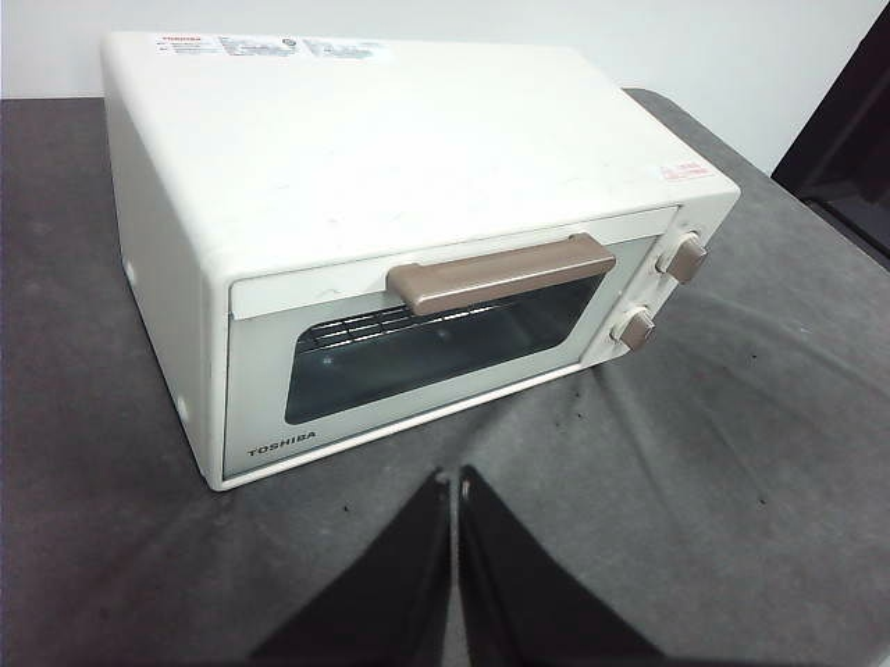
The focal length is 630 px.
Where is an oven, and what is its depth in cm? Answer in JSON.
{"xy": [419, 236], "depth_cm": 30.2}
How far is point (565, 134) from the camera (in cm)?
42.0
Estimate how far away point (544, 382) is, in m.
0.55
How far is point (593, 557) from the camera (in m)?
0.44
